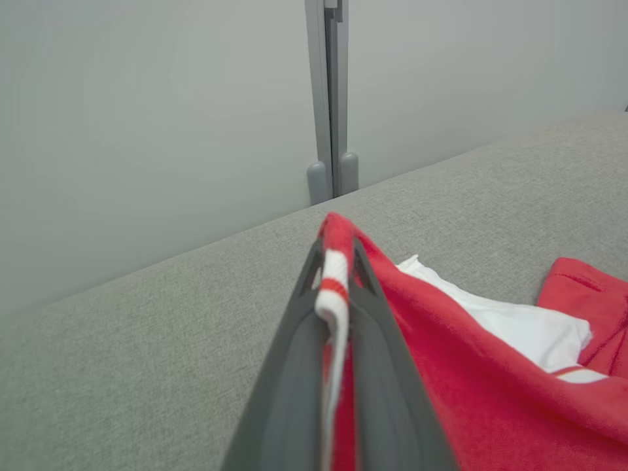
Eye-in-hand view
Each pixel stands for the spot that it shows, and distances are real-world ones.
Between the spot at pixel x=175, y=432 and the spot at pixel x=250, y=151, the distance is 43.3 centimetres.
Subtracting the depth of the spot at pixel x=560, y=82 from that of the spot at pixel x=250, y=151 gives -18.4 centimetres.
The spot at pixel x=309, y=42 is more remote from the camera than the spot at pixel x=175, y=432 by 28.2 centimetres.
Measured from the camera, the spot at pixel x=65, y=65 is 38.1 centimetres away.
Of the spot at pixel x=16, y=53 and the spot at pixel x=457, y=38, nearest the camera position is the spot at pixel x=16, y=53.
